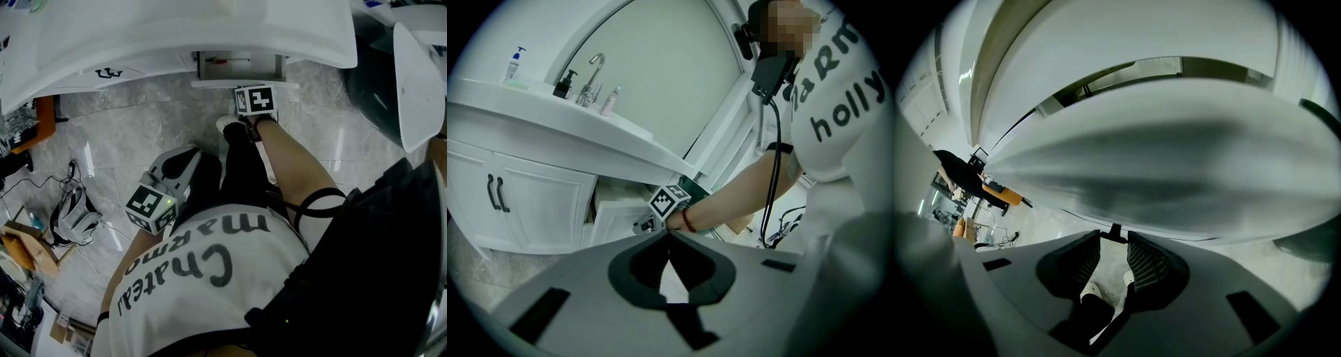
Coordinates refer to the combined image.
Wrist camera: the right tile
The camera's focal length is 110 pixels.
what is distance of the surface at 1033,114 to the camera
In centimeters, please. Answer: About 13 centimeters.
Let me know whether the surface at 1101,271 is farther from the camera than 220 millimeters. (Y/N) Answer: Y.
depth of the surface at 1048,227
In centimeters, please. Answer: About 77 centimeters.
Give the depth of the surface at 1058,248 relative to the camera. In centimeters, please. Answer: About 6 centimeters.
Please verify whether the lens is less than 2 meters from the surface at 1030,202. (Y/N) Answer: Y.
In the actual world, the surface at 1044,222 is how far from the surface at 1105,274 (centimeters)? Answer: About 70 centimeters.
